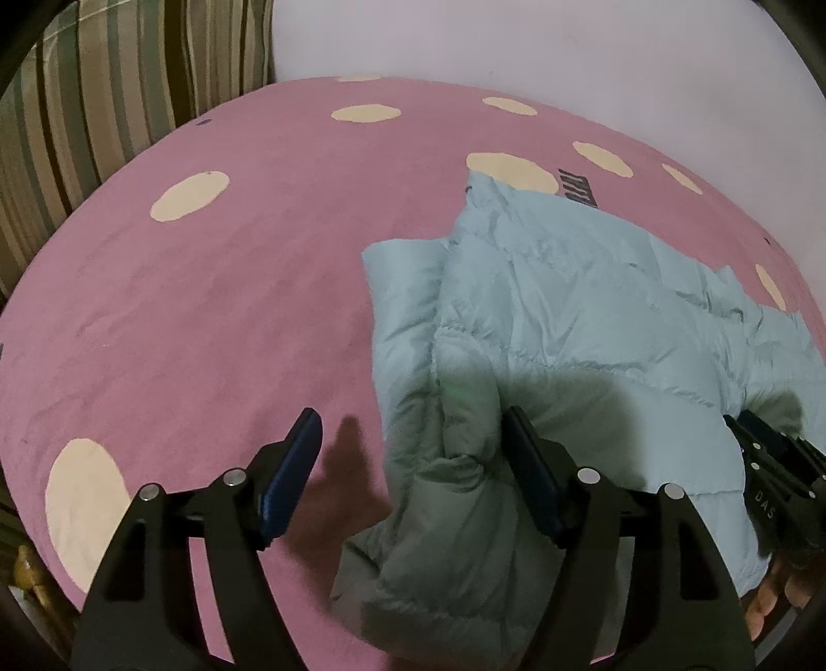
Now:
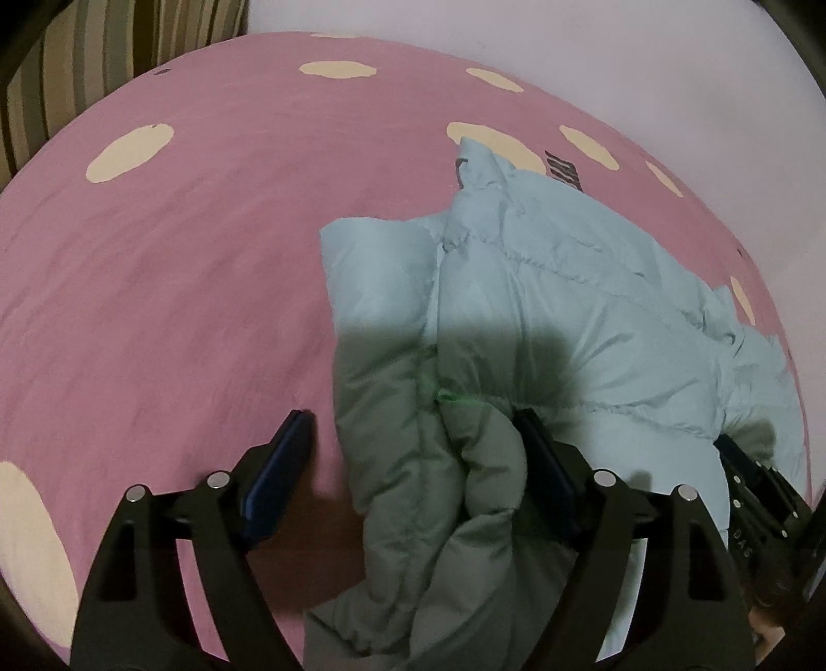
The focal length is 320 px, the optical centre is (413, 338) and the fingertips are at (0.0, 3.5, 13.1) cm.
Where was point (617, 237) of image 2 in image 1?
[612, 236]
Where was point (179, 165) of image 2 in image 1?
[238, 208]
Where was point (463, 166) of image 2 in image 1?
[469, 192]
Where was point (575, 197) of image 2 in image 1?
[574, 208]
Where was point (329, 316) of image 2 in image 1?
[372, 314]
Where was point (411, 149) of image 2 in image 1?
[434, 181]
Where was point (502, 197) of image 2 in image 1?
[502, 214]
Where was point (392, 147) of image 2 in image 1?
[418, 182]
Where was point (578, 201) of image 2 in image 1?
[576, 210]
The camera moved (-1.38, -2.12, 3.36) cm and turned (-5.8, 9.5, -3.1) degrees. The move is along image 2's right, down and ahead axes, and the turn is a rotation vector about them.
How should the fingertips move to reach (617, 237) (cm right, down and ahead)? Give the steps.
Match in image 1: (612, 236)
Lens distortion: significant, but it mostly cancels in the depth
Corrected for the turn = (612, 236) rotated by (5.8, -9.5, 3.1) degrees = (556, 219)
Parallax in x = 556 − 617 = -61 px
Pixels from centre = 556 − 413 = 143 px
Depth = (focal length × move right − pixels from centre × move ahead) / parallax = (320 × (-1.38) − 143 × 3.36) / (-61) = (-441.6 − 480.48) / (-61) = -922.08 / (-61) = 15.1 cm
Right of the camera ≈ 11.8 cm
Down from the camera ≈ -5.8 cm
From the fingertips = (right, down, depth) − fingertips = (11.8, -5.8, 15.1) − (0.0, 3.5, 13.1) = (11.8, -9.3, 2.0) cm
Between the fingers? no
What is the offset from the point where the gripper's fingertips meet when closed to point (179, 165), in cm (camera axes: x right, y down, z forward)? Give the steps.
Match in image 1: (238, 208)
Lens distortion: too large to triangulate
Depth ≈ 16.4 cm
Right of the camera ≈ -17.5 cm
Down from the camera ≈ -12.9 cm
From the fingertips = (right, down, depth) − fingertips = (-17.5, -12.9, 16.4) − (0.0, 3.5, 13.1) = (-17.5, -16.4, 3.3) cm
Between the fingers? no
